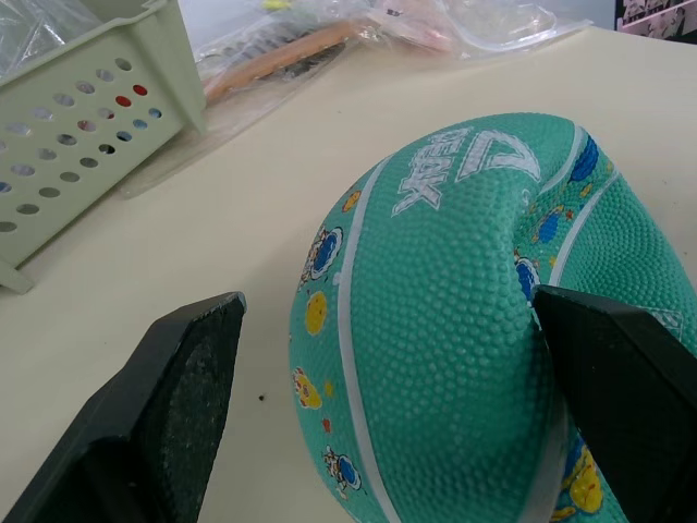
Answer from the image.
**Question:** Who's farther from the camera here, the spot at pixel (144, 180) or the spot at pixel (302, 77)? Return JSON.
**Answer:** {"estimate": "spot at pixel (302, 77)"}

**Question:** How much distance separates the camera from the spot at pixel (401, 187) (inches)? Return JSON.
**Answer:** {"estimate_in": 4.4}

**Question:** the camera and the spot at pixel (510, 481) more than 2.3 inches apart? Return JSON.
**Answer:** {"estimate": true}

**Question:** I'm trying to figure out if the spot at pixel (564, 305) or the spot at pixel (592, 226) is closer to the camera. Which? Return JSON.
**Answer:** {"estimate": "spot at pixel (564, 305)"}

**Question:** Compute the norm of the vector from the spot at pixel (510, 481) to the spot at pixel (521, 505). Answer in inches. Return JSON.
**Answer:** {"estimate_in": 0.2}

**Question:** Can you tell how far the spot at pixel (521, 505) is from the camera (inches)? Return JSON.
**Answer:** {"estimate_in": 3.1}

